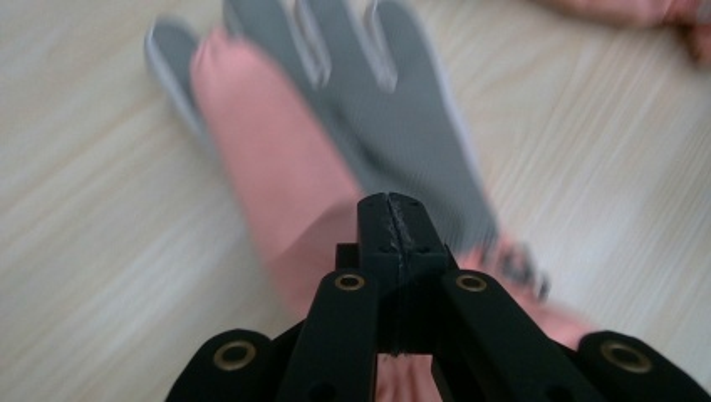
> I'd like the distance from the camera to the point at (691, 86). In cm, please. Leave out the unit.
19.3
> How far off is the point at (596, 66) from whoever took this picture? In cm, please. Leave out the unit.
19.3
> What distance separates the point at (83, 305) from the camera? In cm, please. Leave out the unit.
14.4
> Need depth of the point at (676, 322) from the camera. In cm, please. Leave out the unit.
15.8
> how far away is the point at (173, 56) from the camera in this shot
In cm, please. Leave out the unit.
17.3
> Estimate, in the real 3D scene, the distance from the point at (322, 44) to the point at (691, 86). In cm, please. Leave out the unit.
19.7
> The point at (128, 355) — depth? In cm, please. Leave out the unit.
14.0
